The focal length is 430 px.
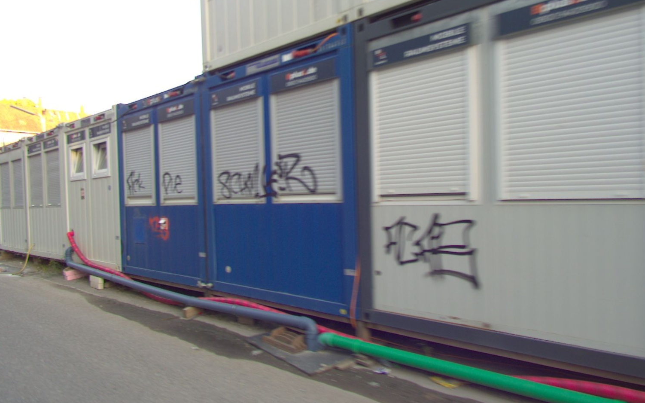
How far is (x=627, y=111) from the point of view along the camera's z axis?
2808 millimetres

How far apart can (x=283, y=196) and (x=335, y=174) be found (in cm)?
77

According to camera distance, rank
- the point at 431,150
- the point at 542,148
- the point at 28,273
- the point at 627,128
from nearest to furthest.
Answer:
the point at 627,128, the point at 542,148, the point at 431,150, the point at 28,273

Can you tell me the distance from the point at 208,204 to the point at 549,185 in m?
3.96

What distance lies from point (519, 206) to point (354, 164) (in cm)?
148

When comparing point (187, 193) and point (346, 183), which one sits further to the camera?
point (187, 193)

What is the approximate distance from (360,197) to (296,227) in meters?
0.89

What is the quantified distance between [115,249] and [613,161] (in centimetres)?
712

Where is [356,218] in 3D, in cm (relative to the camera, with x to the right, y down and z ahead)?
(32, 16, 411)

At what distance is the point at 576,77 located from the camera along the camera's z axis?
2.97 metres

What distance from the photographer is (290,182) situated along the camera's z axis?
4.65 metres

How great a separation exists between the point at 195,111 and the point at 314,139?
213cm

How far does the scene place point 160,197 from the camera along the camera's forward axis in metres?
6.32

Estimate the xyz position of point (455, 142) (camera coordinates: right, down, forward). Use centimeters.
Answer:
(107, -46, 349)

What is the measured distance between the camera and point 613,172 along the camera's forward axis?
2850 mm

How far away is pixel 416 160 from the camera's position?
368 cm

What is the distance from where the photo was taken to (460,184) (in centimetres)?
349

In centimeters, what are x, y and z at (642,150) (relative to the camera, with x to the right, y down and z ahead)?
(199, -31, 275)

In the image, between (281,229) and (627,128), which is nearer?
(627,128)

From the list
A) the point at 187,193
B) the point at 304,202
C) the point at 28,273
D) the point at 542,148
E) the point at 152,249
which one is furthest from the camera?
the point at 28,273

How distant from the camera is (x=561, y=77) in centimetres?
302

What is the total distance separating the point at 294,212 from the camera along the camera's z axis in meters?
4.64

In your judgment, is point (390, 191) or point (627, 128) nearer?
point (627, 128)
